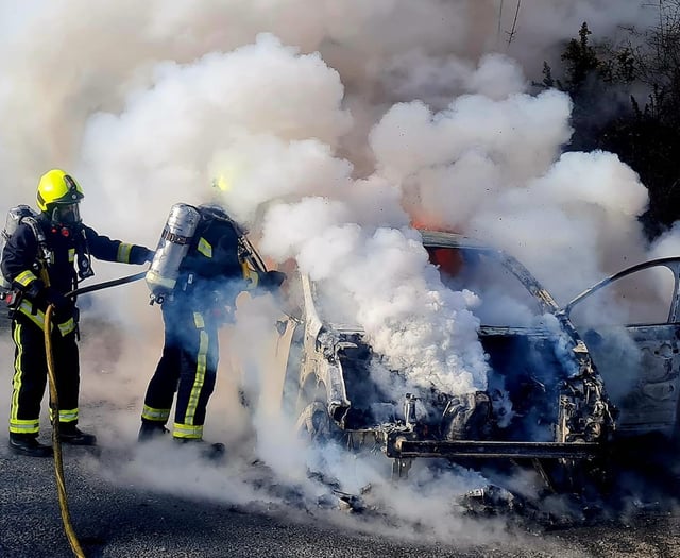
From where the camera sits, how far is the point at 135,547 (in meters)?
3.99

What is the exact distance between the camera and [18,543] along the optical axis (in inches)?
155

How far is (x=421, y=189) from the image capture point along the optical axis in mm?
7293

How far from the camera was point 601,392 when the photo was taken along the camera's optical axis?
16.3 ft

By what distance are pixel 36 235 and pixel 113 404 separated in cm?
225

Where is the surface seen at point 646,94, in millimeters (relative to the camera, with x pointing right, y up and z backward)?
(4985, 3007, -13000)

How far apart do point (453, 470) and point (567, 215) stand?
142 inches

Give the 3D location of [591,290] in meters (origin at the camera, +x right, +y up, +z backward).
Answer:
(1.82, -0.08, -5.80)

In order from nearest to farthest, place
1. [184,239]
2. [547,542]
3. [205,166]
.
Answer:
1. [547,542]
2. [184,239]
3. [205,166]

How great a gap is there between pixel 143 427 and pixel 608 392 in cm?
333

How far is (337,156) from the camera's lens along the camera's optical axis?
6.86 m

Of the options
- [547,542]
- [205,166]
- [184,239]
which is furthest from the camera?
[205,166]

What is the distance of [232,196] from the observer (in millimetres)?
6027

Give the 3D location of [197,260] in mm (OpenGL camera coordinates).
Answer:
(-995, 126, -5566)

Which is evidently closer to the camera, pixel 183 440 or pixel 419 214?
pixel 183 440

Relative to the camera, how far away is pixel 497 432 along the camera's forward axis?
504 centimetres

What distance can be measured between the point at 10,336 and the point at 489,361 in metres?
5.62

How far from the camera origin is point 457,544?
4.32m

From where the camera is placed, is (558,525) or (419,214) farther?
(419,214)

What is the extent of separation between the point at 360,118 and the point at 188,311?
3.24 metres

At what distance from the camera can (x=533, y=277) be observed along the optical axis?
244 inches

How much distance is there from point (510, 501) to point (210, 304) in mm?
2415

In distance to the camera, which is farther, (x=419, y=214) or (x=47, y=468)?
(x=419, y=214)
